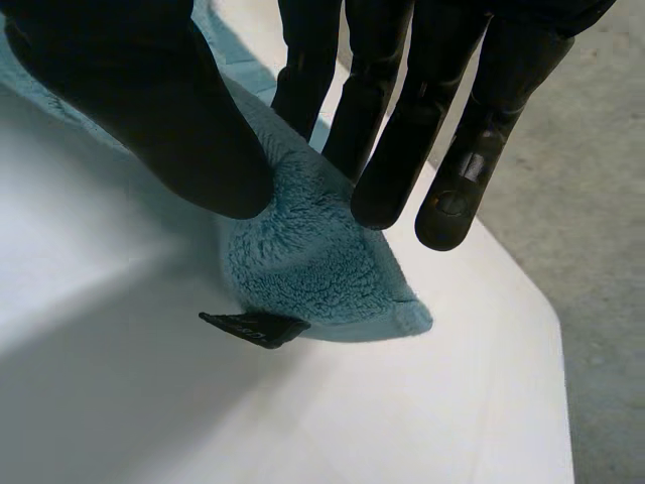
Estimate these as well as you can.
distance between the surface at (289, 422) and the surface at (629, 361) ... 0.67 m
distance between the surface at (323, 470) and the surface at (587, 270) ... 0.59 m
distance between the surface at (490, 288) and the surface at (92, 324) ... 0.47 m
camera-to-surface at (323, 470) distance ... 0.21 m
